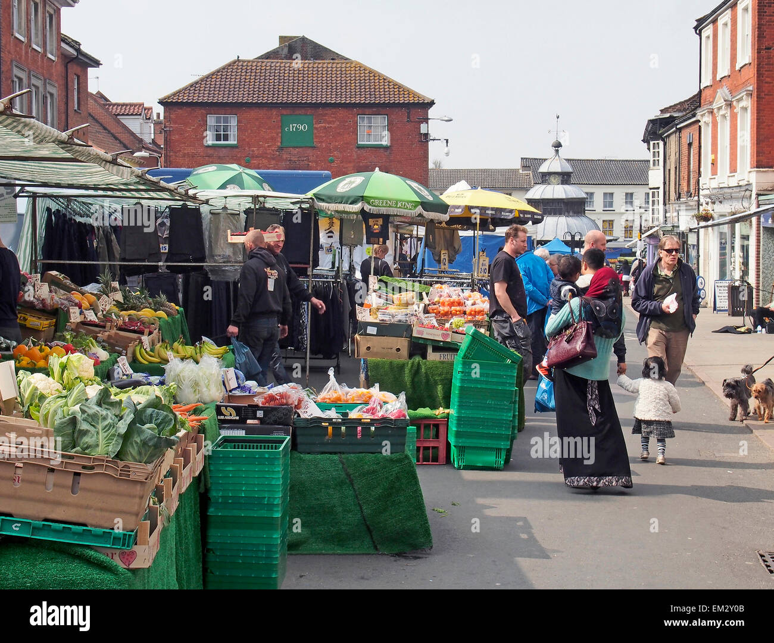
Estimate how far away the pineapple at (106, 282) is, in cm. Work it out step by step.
Edge pixels: (104, 271), (107, 296)
Actual span ≈ 32.2 cm
Apparent span = √((107 - 104)² + (296 - 271)²) = 25 px
Focal length ≈ 900 px
Distance = focal length × actual span / apparent span = 900 × 32.2 / 25 = 1159.2 cm
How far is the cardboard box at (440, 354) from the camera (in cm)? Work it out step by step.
Edge pixels: (427, 351), (457, 353)
Actual span ≈ 32.3 cm
Apparent span = √((457 - 427)² + (353 - 351)²) = 30 px
Distance = focal length × actual span / apparent span = 900 × 32.3 / 30 = 969.0 cm
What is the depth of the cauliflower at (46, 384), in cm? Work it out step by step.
Edge pixels: (31, 374), (60, 393)
Actual span ≈ 18.9 cm
Apparent span = √((60 - 31)² + (393 - 374)²) = 35 px
Distance = focal length × actual span / apparent span = 900 × 18.9 / 35 = 486.0 cm
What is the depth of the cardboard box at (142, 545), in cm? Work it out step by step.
Edge pixels: (104, 554), (162, 507)
Actual span ≈ 30.3 cm
Apparent span = √((162 - 104)² + (554 - 507)²) = 75 px
Distance = focal length × actual span / apparent span = 900 × 30.3 / 75 = 363.6 cm
